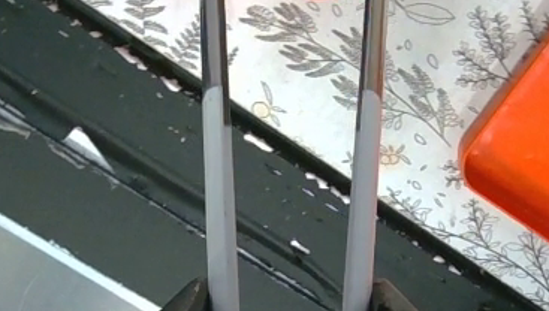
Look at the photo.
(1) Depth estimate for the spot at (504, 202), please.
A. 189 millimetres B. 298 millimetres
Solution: B
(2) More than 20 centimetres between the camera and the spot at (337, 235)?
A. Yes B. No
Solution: A
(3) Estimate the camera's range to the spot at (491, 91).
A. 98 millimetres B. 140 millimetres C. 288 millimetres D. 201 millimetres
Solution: C
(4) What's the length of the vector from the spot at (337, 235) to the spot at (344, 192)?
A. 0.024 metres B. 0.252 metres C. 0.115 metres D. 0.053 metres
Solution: A
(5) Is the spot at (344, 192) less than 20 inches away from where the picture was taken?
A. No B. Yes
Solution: B
